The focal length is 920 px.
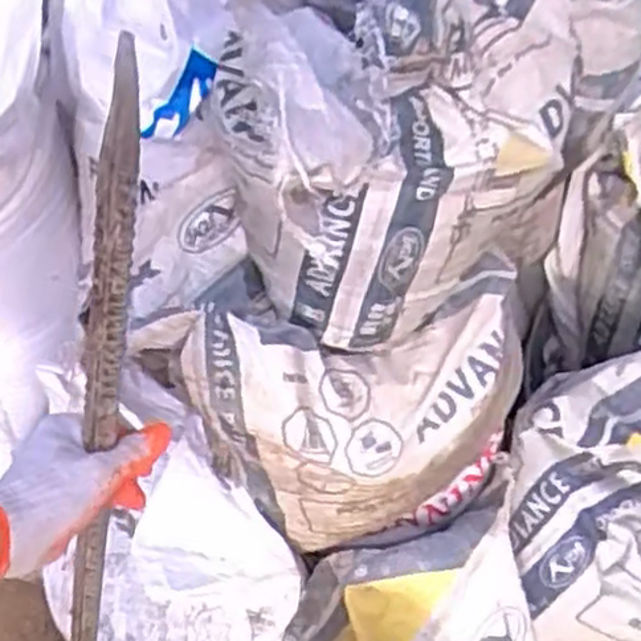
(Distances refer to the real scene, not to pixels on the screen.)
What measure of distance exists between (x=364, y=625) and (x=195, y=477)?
23.0cm

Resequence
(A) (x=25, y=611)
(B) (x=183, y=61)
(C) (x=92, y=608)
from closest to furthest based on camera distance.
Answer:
1. (C) (x=92, y=608)
2. (B) (x=183, y=61)
3. (A) (x=25, y=611)

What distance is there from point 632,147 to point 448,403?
405 mm

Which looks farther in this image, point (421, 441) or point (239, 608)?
point (239, 608)

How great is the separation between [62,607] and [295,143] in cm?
67.1

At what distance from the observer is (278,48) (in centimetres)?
57.2

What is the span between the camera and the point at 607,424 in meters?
0.948

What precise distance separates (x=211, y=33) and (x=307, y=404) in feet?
1.070

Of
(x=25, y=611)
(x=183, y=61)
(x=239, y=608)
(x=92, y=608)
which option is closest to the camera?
(x=92, y=608)

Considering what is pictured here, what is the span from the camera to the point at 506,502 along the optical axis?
3.111 feet

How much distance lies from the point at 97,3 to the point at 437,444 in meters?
0.494

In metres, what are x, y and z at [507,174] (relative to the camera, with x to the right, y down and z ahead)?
(0.150, -0.117, 0.768)

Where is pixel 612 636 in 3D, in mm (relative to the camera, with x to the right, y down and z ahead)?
(304, 330, 965)

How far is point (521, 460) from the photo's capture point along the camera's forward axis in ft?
3.236

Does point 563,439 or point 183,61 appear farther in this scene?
point 563,439

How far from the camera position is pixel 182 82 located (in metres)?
0.841

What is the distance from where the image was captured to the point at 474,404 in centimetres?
87.3

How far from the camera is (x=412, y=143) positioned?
27.68 inches

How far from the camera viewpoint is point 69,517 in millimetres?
578

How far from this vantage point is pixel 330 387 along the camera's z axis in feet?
2.714

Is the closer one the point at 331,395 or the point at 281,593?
the point at 331,395

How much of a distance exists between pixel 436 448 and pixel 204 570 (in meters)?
0.258

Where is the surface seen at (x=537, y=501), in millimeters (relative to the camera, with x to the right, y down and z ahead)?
(224, 188, 966)
